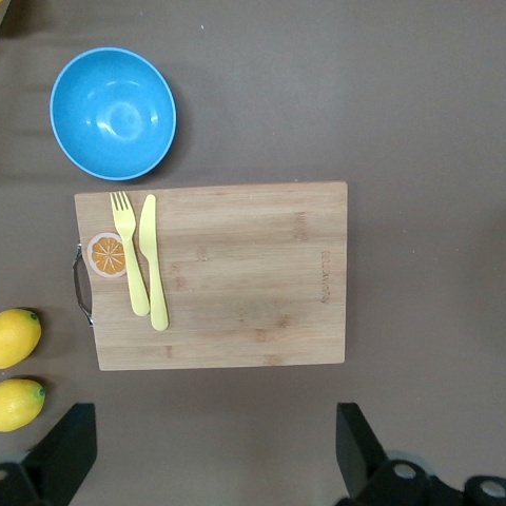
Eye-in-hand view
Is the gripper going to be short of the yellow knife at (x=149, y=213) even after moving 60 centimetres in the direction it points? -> no
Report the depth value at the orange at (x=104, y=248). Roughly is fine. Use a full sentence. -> The distance from the camera to the orange at (x=104, y=248) is 50 centimetres.
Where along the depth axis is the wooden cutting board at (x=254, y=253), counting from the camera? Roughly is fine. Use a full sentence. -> Along the camera's viewing axis, the wooden cutting board at (x=254, y=253) is 51 centimetres out.
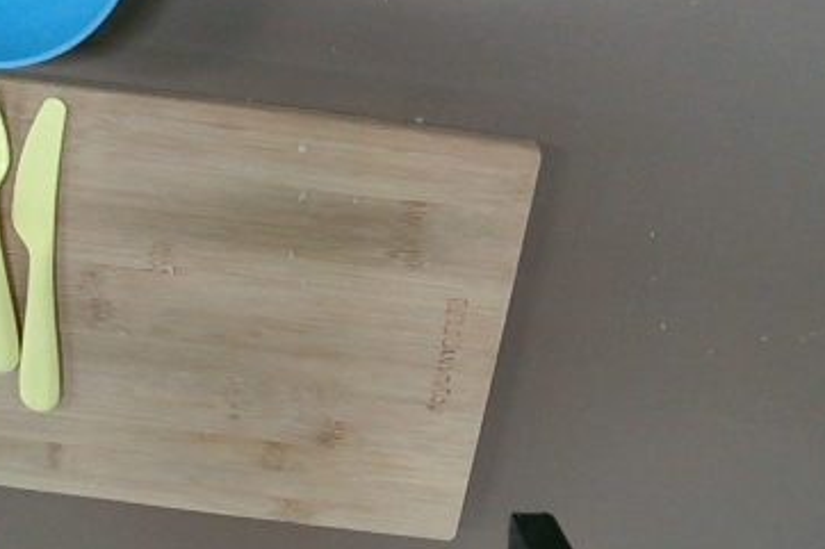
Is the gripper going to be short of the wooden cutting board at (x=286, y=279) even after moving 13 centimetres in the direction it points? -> yes
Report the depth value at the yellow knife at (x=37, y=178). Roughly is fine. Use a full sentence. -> The distance from the camera to the yellow knife at (x=37, y=178) is 44 centimetres.
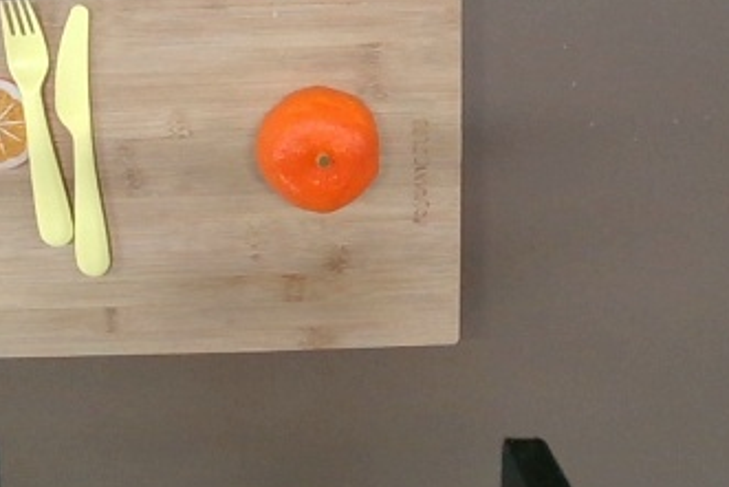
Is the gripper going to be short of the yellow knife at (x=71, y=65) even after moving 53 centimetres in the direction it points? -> no
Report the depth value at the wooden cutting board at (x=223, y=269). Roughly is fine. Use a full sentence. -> The distance from the camera to the wooden cutting board at (x=223, y=269) is 56 centimetres.
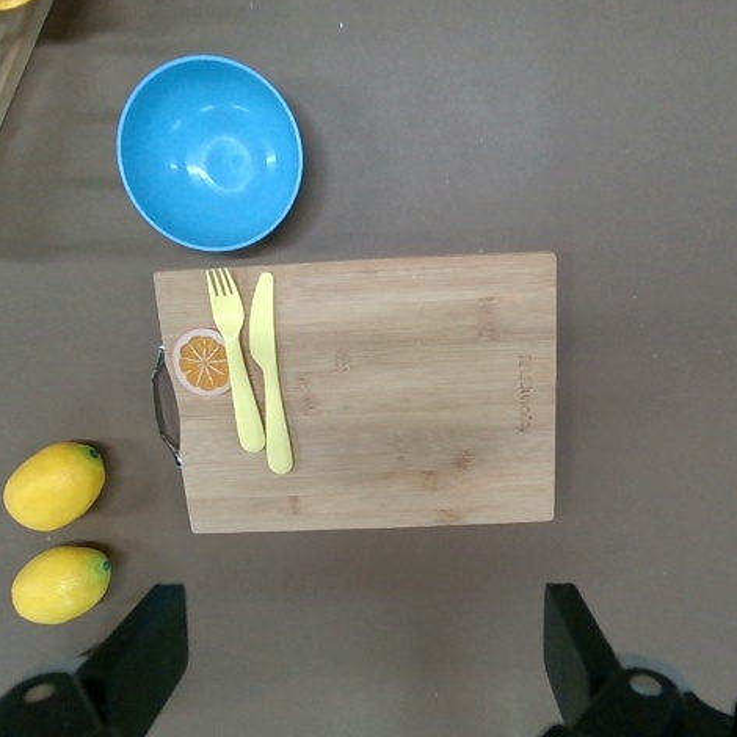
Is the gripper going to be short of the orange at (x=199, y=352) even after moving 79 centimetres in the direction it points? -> no
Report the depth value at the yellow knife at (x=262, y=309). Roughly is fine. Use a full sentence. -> The distance from the camera to the yellow knife at (x=262, y=309) is 50 centimetres.
